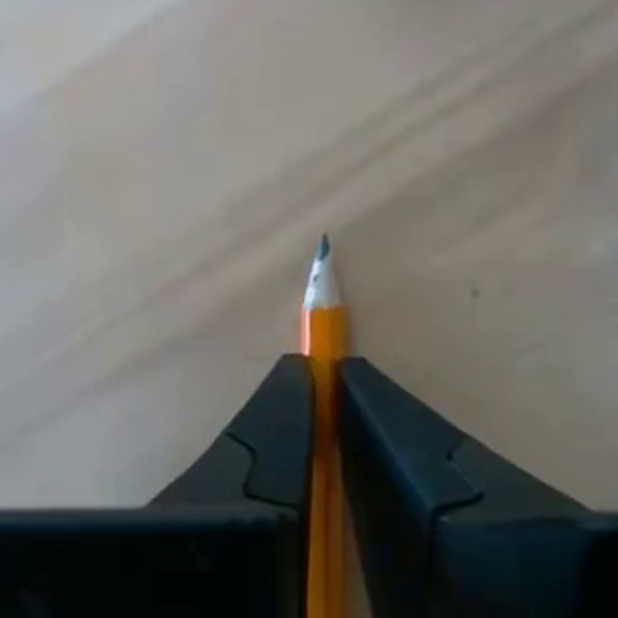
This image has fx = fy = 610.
Q: Can you tell me the distance from the gripper's fingers to the orange pencil @ column 324, row 325? I need it in centimetres. Answer in JSON.
A: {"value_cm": 2.0}
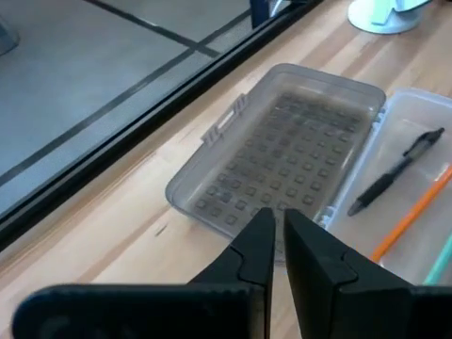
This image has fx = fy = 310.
Q: Can you tell me the distance from the gripper's fingers to the black pen @ column 394, row 174? I need it in centimetres. Answer in JSON.
A: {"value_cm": 20.2}
